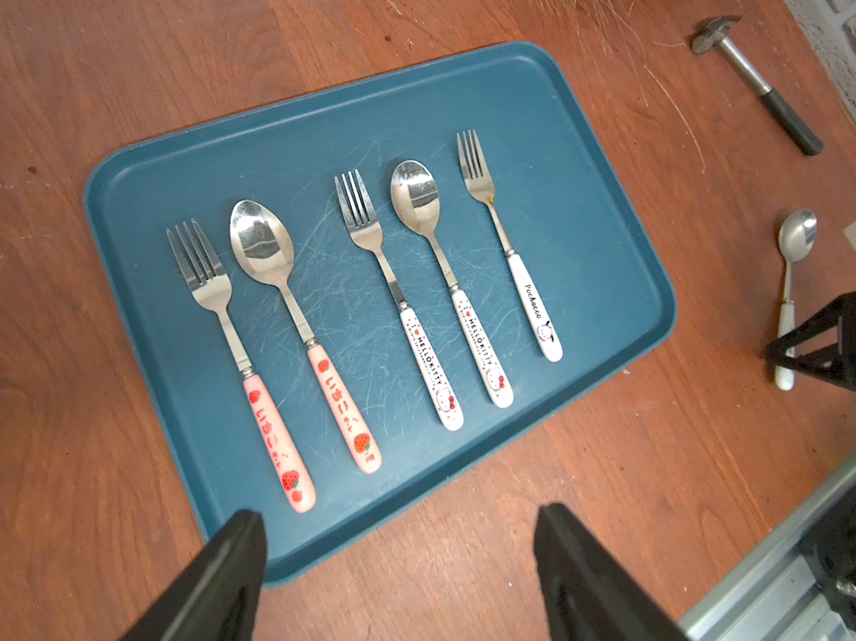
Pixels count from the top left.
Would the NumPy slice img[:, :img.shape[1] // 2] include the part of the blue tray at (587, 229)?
No
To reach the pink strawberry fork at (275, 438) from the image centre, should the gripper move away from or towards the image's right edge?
Away from
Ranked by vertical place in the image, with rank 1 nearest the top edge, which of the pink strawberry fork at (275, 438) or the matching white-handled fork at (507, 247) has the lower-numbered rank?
The matching white-handled fork
